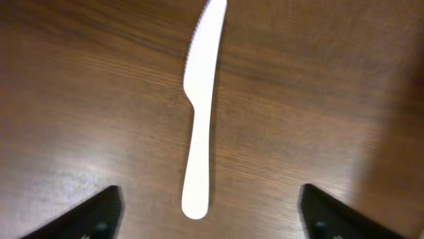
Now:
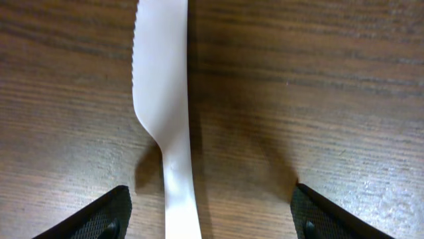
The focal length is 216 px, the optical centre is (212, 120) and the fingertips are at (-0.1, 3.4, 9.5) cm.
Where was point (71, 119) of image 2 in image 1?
[142, 87]
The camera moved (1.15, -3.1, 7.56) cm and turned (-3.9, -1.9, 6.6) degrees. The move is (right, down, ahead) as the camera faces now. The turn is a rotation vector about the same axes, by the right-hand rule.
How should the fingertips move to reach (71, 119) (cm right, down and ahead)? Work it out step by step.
Match in image 1: (142, 87)
Lens distortion: small
With the camera's turn undone = (142, 87) rotated by (3.9, 1.9, -6.6) degrees = (145, 80)
Parallax in x = 145 - 71 = 74 px
Pixels from centre = 145 - 212 = -67 px
Depth = (focal length · move right - pixels from centre · move ahead) / parallax = (216 · 1.15 - (-67) · 7.56) / 74 = (248.4 - (-506.52)) / 74 = 754.92 / 74 = 10.2 cm
Right of the camera = (x - centre x) · depth / focal length = (71 - 212) · 10.2 / 216 = -6.7 cm
Down from the camera = (y - centre y) · depth / focal length = (119 - 120) · 10.2 / 216 = 0.0 cm
Offset = (right, down, depth) - fingertips = (-6.7, 0.0, 10.2) - (-0.1, 3.4, 9.5) = (-6.6, -3.4, 0.7) cm
Between the fingers? no
